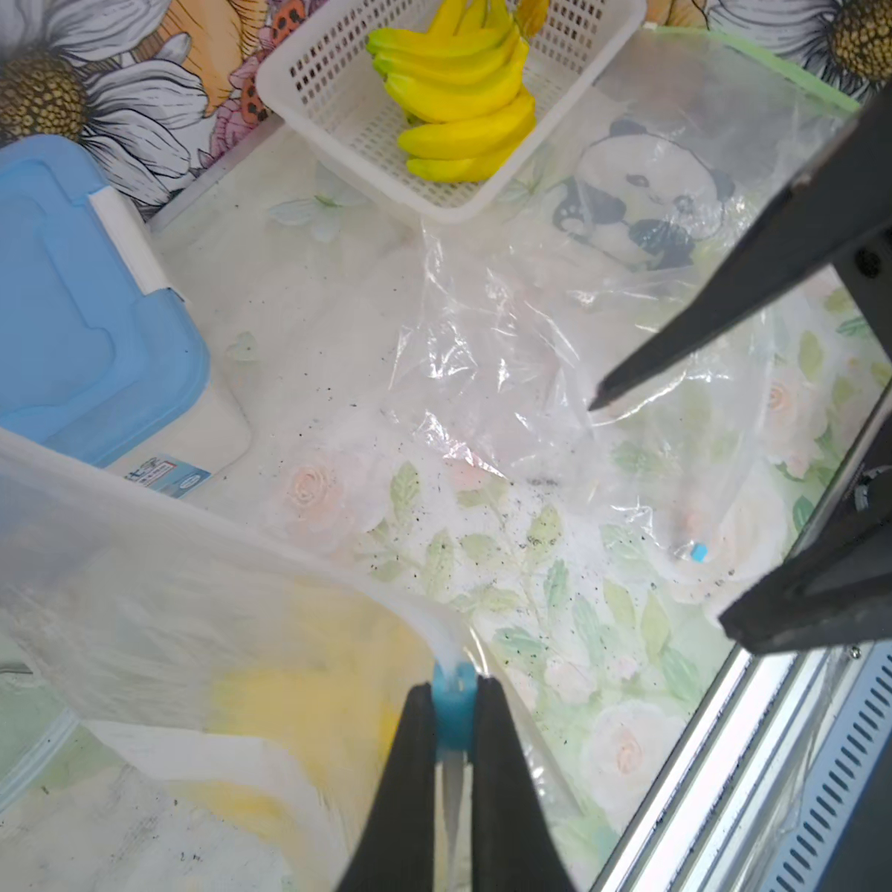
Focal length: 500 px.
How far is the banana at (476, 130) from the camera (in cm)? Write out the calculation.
Real size ≈ 13.8 cm
Endpoints: (410, 154), (534, 111)
Apparent size = √((534 − 410)² + (154 − 111)²) = 131 px
Distance = focal length × real size / apparent size = 500 × 13.8 / 131 = 52.7 cm
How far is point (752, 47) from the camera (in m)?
0.567
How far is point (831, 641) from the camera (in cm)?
10.1
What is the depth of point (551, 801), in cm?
40.2
